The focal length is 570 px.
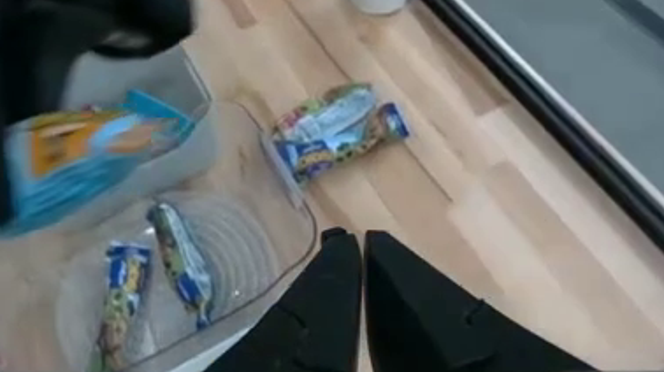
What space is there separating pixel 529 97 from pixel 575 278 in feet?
0.63

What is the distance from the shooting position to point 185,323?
0.48 m

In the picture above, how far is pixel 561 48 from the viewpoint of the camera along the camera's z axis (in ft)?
5.73

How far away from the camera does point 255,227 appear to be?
53.2cm

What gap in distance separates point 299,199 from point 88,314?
0.21 meters

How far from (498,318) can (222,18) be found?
0.67m

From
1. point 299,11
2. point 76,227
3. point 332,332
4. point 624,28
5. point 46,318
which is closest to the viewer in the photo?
point 332,332

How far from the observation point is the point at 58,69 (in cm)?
20.6

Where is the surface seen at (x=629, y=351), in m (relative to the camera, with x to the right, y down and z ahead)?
(0.236, 0.131, 0.465)

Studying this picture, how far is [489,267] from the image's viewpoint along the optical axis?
1.664ft

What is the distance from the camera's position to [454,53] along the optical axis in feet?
2.09

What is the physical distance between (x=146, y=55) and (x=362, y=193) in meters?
0.31

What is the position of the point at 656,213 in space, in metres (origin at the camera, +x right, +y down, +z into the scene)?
(0.286, 0.024, 0.514)

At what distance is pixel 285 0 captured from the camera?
696 mm

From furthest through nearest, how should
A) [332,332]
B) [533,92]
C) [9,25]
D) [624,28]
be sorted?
[624,28] > [533,92] > [9,25] > [332,332]

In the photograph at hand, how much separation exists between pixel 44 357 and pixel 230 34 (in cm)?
39.6

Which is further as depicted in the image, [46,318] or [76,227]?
[76,227]

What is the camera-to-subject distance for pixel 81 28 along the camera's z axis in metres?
0.21

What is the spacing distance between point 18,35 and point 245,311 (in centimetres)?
33.2

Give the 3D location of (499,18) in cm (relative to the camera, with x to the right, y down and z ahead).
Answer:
(53.6, -53.9, 182.9)

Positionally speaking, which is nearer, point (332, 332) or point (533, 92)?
point (332, 332)

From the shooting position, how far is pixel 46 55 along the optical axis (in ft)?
0.66

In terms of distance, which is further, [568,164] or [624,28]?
[624,28]
